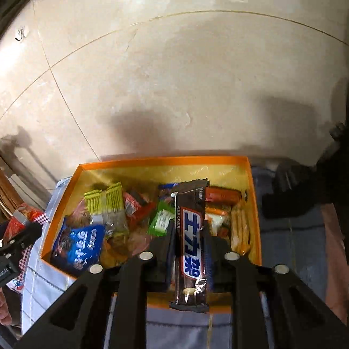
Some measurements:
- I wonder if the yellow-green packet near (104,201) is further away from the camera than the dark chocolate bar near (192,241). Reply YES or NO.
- YES
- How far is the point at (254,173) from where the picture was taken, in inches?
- About 13.1 in.
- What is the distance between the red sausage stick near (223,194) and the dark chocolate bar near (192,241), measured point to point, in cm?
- About 17.7 cm, straight-line.
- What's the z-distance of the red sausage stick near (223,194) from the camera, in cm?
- Close to 26.1 cm.
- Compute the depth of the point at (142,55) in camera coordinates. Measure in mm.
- Maybe 215 mm.
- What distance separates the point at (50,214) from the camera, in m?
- The camera is 0.396 m from the point at (50,214).
